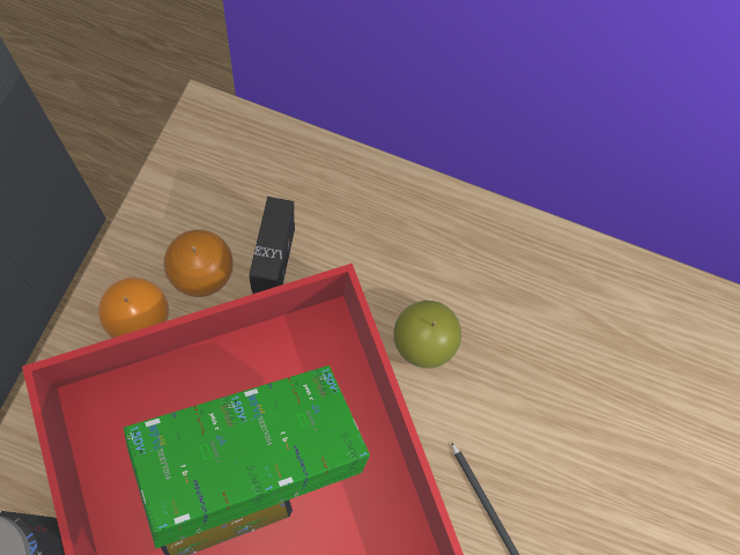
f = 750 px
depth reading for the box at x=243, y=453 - 58.7 centimeters
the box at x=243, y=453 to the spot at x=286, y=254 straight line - 21.9 centimeters
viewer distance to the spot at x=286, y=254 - 73.5 centimeters
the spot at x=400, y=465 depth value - 71.0 centimeters
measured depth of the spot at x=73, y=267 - 138.2 centimeters
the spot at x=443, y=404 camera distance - 73.6 centimeters
